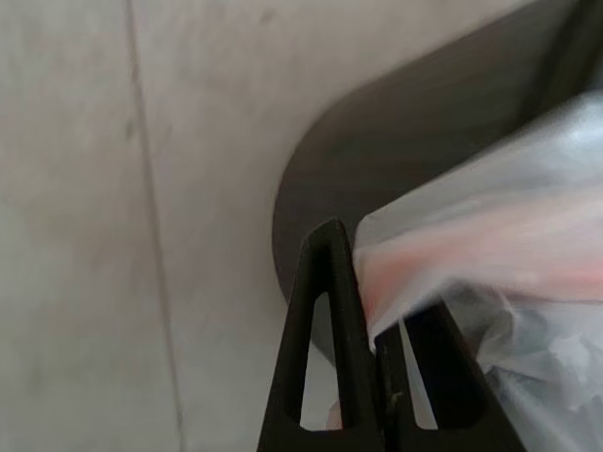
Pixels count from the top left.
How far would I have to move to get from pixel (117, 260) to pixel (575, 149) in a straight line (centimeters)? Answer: ~29.9 centimeters
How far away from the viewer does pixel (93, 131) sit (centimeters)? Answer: Pixel (93, 131) sits about 34.2 centimeters away.
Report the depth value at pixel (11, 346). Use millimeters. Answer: Close to 339 millimeters.
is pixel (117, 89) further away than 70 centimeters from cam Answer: no
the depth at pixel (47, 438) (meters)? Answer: That's 0.348 meters.
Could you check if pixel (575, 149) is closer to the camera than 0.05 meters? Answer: no
